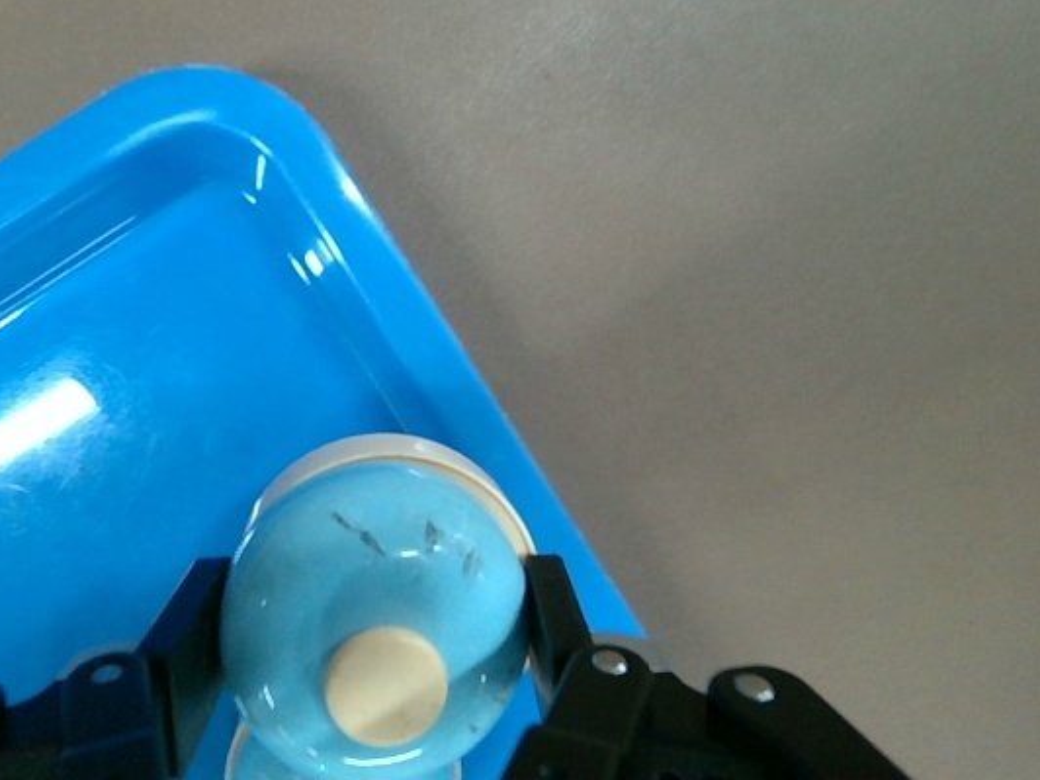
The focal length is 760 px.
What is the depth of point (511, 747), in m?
0.220
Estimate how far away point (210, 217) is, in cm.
20.9
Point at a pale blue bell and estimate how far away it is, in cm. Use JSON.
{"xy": [372, 595], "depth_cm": 12.6}
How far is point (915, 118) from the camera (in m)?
0.220
